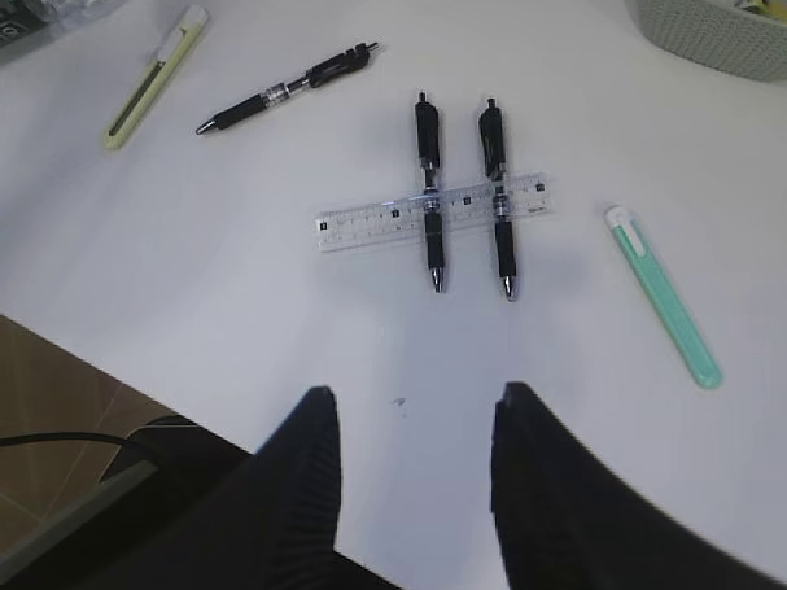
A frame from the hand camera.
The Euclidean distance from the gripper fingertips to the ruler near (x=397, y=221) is 12.7 inches.
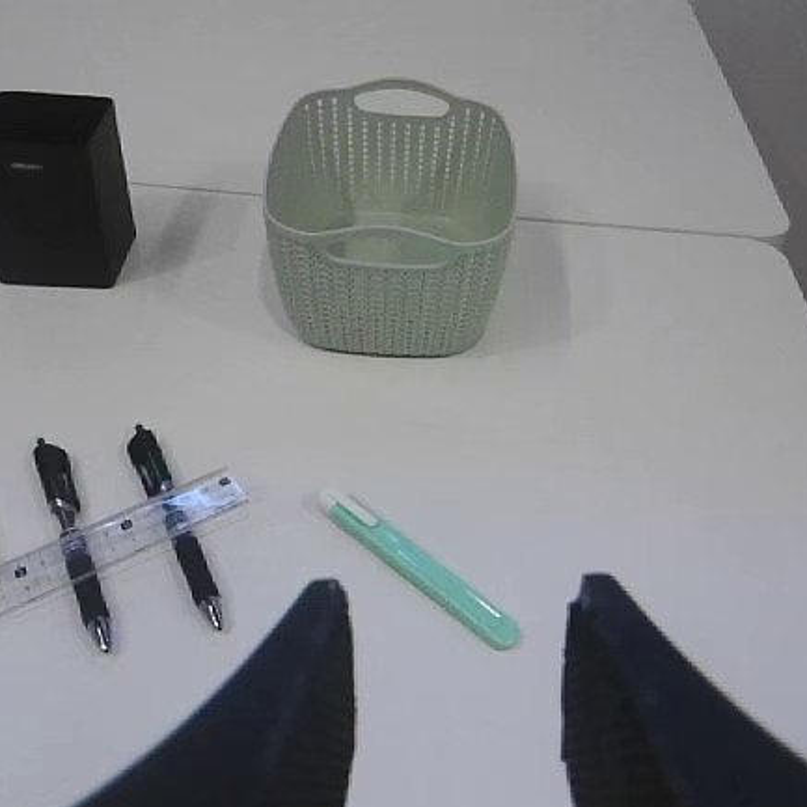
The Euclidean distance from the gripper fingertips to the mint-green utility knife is 12.9 inches.
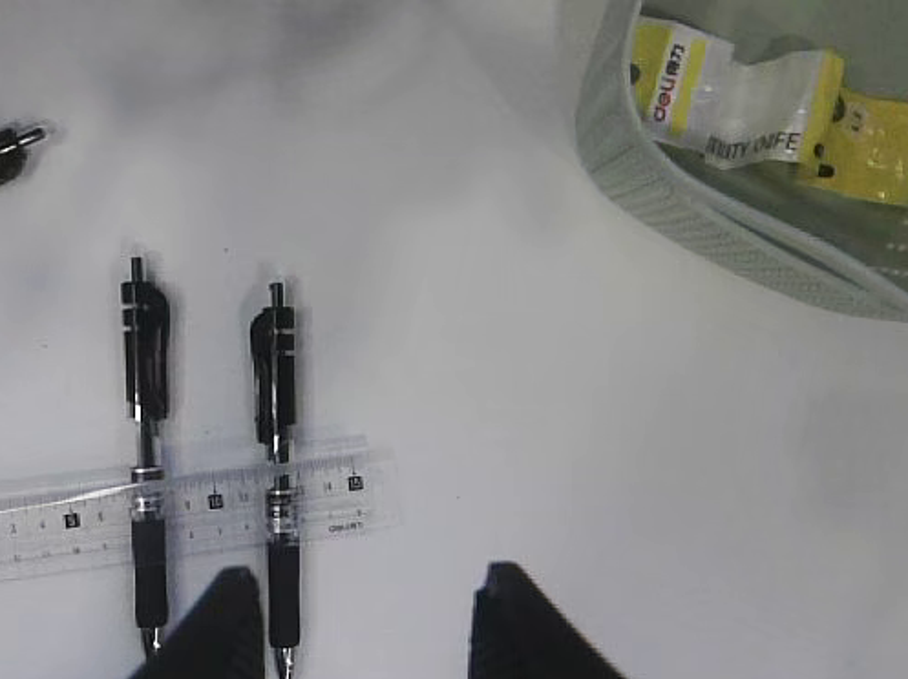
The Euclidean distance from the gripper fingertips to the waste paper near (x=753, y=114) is 10.8 inches.
